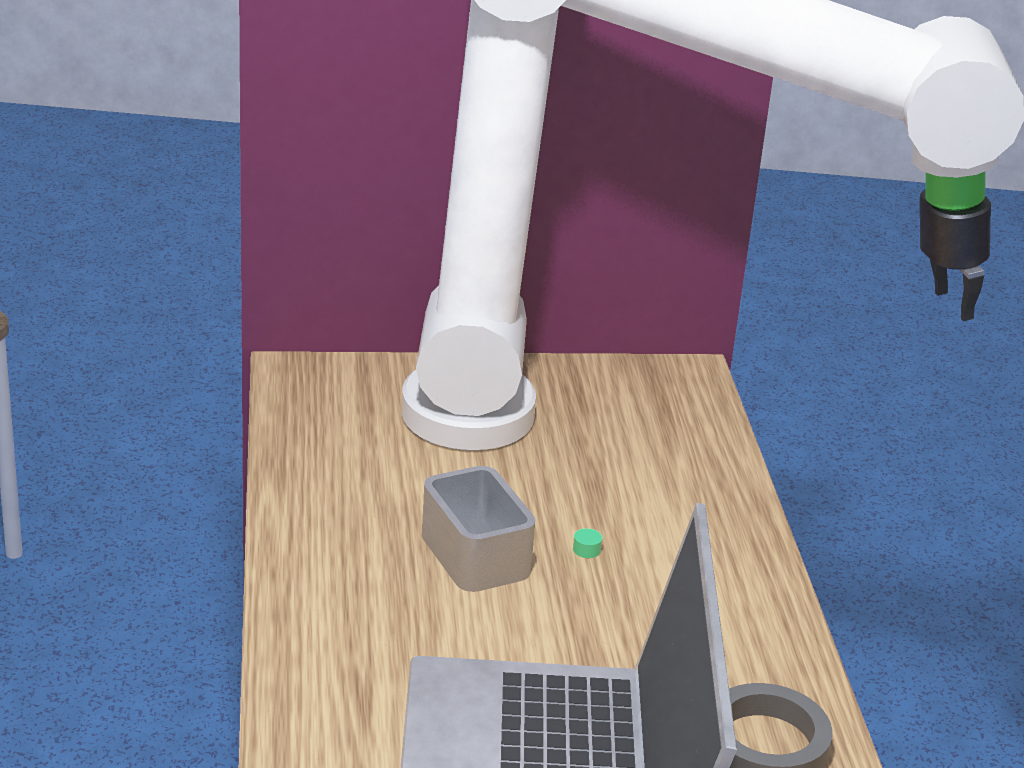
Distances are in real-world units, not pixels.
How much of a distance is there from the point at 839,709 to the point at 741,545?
24.6cm

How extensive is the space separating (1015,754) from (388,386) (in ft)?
4.759

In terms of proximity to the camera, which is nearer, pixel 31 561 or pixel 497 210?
pixel 497 210

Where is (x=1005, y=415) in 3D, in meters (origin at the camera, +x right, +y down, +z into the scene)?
(1.014, 0.065, 3.921)

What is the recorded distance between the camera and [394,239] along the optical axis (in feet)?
6.800

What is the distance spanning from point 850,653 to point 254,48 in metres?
1.718

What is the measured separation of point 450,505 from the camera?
6.073 ft

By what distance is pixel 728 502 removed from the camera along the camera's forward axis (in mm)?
1934

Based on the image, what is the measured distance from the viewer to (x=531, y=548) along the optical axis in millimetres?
1787

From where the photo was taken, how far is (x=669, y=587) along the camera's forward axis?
1.616 m

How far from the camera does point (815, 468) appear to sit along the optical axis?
3.701 meters

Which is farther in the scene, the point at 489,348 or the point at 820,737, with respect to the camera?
the point at 489,348

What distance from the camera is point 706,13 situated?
68.98 inches

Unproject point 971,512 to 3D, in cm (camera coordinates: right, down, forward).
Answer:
(86.8, 24.3, 360.7)

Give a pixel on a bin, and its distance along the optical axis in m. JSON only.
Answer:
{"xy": [478, 514], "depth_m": 1.873}

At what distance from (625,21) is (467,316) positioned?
0.346 meters

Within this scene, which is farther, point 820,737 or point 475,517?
point 475,517

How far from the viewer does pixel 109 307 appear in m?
4.056
